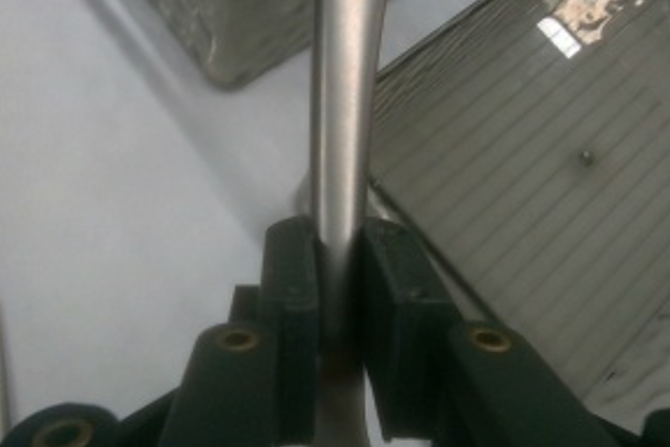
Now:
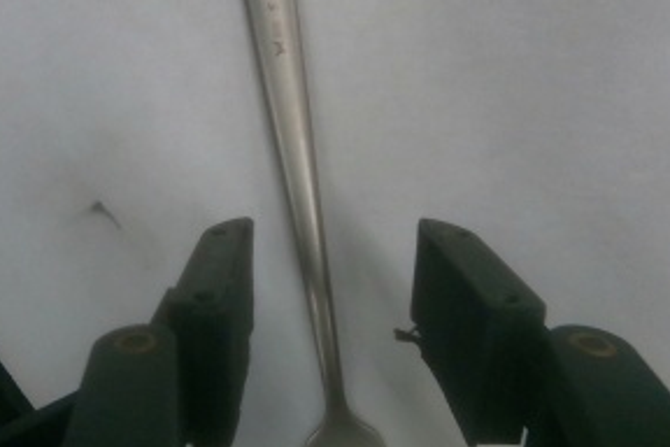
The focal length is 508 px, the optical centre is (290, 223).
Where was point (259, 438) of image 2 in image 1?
out of view
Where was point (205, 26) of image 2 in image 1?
out of view
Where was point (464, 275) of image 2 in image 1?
on the gripper
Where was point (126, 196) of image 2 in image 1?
out of view
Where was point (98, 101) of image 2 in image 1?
out of view
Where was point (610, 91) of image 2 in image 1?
hidden
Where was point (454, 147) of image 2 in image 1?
hidden
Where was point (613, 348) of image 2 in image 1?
on the gripper
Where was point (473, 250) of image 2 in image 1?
on the gripper
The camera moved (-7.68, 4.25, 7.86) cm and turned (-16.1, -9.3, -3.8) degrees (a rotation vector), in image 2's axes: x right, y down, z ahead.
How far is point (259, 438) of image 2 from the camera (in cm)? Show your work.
Match in image 1: out of view, so can't triangulate
Depth by eye ≈ 13.7 cm
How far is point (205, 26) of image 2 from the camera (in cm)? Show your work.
Match in image 1: out of view, so can't triangulate
Depth by eye ≈ 12.9 cm
